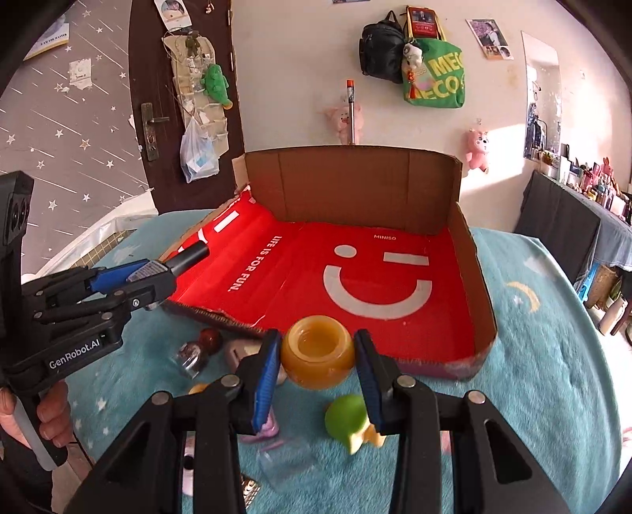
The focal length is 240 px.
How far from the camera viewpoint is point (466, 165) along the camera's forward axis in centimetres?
108.9

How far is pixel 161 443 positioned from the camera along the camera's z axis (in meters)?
0.043

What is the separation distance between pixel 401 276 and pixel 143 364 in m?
0.333

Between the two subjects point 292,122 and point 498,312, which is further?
point 292,122

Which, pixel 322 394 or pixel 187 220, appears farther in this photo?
pixel 187 220

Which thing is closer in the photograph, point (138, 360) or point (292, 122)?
point (138, 360)

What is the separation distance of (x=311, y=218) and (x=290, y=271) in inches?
5.73

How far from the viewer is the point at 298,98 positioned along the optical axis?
3.658 feet

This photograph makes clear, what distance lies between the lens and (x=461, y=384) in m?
0.175

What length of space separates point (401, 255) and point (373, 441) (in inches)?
10.09

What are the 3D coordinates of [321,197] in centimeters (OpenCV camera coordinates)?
(0.8, -13.0, 39.2)

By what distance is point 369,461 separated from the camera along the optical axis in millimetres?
137

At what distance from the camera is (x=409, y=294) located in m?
0.270

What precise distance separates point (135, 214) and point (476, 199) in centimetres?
171.1

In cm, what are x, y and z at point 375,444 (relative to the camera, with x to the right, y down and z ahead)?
(4.3, 12.5, 14.2)

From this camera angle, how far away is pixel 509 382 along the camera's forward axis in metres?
0.161

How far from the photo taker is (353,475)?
129 millimetres
